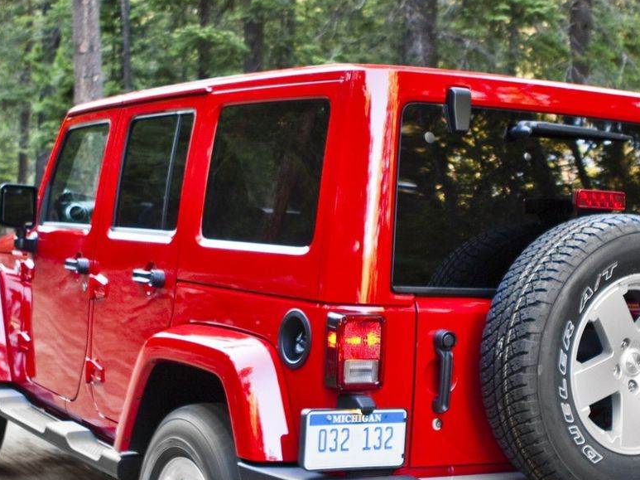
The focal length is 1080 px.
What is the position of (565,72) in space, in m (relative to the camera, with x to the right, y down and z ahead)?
(3.85, -2.63, 17.07)

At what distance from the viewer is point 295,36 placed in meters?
19.6

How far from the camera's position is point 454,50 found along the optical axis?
16498mm

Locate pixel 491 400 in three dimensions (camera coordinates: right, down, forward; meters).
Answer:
(0.52, 0.49, 3.30)

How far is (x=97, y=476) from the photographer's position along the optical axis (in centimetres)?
622

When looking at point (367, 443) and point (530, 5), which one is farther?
point (530, 5)

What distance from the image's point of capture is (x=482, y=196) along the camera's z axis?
140 inches

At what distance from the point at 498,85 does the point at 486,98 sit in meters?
0.07

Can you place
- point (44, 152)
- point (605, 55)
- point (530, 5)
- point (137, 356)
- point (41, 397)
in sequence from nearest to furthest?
point (137, 356)
point (41, 397)
point (530, 5)
point (605, 55)
point (44, 152)

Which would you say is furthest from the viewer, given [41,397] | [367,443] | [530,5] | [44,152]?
[44,152]

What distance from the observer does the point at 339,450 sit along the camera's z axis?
10.5 ft

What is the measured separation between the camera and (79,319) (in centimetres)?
492

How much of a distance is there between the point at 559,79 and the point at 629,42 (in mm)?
2483

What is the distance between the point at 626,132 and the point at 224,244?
1.49 meters

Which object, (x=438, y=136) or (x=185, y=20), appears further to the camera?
(x=185, y=20)

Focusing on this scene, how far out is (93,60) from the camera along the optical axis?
1561cm

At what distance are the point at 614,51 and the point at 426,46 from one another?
172 inches

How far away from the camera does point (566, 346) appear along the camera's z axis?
3.20 metres

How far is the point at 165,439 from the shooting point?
12.4 feet

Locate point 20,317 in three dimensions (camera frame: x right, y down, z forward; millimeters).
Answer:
(-1584, 411, 5699)

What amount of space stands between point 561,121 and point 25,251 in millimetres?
3089

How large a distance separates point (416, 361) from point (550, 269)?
0.50m

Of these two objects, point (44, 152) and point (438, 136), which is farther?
point (44, 152)
